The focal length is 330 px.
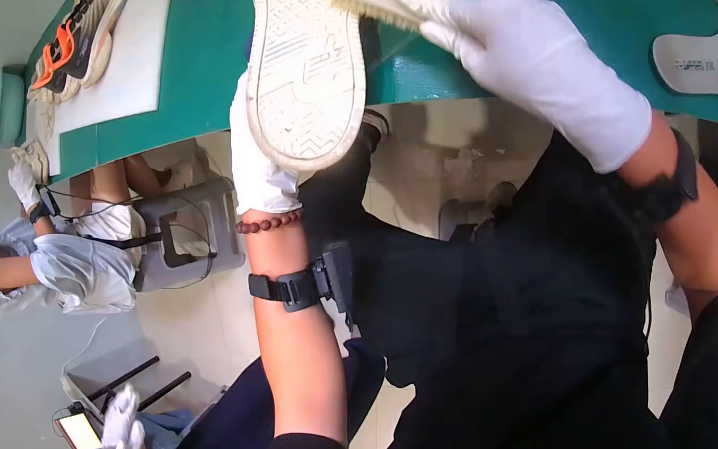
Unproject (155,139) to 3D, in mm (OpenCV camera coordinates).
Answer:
(-295, -127, 397)

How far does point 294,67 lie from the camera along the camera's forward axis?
8.38 inches

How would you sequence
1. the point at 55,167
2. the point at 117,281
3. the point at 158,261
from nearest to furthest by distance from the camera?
the point at 55,167 → the point at 117,281 → the point at 158,261

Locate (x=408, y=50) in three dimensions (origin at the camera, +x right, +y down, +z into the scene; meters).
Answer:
(0.048, -0.159, 0.266)

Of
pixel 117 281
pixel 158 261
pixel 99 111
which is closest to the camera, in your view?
pixel 99 111

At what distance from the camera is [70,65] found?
0.341 metres

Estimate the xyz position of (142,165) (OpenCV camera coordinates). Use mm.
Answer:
(-735, -206, 922)

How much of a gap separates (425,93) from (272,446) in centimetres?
36.8

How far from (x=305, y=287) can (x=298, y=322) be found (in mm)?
35

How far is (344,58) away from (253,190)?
0.135 m

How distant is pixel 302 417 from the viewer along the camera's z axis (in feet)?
0.896

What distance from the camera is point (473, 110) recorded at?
2.980 ft

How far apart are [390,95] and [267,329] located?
0.249 meters

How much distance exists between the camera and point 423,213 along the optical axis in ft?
3.348

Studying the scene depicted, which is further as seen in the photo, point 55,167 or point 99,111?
point 55,167

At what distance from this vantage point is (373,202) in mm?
1054

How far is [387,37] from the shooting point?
266 millimetres

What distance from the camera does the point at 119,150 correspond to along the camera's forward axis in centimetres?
43.3

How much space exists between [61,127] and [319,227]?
70.0 centimetres

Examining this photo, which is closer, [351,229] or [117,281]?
[351,229]

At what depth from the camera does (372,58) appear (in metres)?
0.273

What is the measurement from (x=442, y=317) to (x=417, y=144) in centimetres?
68.6

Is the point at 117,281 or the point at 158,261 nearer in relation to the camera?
the point at 117,281
